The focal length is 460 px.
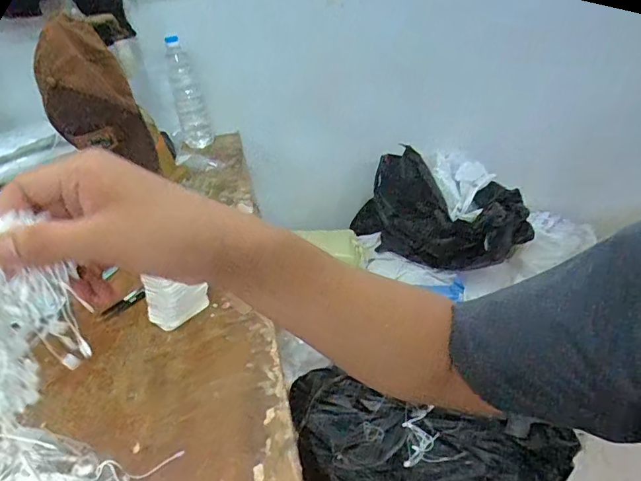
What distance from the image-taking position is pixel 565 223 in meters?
1.419

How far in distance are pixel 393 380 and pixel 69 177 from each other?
25.8cm

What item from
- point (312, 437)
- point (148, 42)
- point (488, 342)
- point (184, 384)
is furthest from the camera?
point (148, 42)

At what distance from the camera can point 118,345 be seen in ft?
1.924

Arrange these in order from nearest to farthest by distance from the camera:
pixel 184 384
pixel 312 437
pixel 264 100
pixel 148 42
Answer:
pixel 184 384 → pixel 312 437 → pixel 148 42 → pixel 264 100

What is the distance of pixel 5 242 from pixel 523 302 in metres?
0.318

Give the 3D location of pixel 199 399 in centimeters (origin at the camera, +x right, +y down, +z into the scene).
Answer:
(-13.0, 17.2, 50.0)

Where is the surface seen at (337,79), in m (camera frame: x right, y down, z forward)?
(0.045, -0.427, 1.227)

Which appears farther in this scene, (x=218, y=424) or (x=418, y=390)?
(x=218, y=424)

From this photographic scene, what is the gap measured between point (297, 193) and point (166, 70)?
0.852 m

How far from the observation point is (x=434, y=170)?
1.447 metres

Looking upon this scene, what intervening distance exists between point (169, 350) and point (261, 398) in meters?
0.151

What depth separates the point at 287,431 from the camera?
1.458 ft

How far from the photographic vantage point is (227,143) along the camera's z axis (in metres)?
1.236

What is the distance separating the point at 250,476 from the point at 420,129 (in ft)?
3.134

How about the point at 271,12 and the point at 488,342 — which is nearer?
the point at 488,342

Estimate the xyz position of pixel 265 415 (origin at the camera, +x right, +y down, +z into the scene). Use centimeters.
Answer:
(-5.5, 17.6, 46.4)

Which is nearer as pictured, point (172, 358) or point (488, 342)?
point (488, 342)

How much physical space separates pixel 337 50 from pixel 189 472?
100.2cm

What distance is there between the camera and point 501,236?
1.227m

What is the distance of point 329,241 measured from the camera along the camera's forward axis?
1290 millimetres

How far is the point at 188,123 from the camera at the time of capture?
118.0cm

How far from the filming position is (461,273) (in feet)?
3.999
